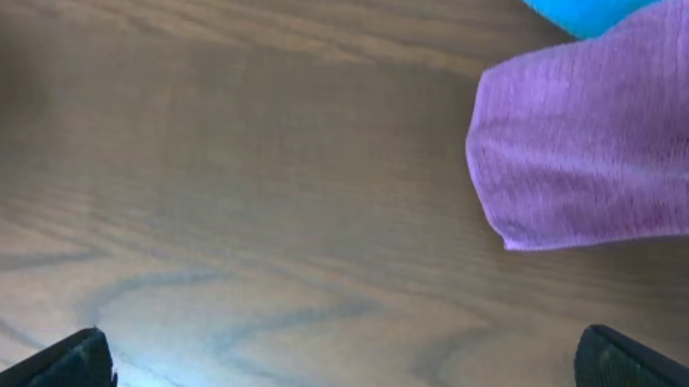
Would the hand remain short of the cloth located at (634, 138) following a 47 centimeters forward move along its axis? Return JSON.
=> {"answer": false}
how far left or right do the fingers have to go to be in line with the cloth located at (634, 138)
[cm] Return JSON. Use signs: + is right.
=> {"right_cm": 18}
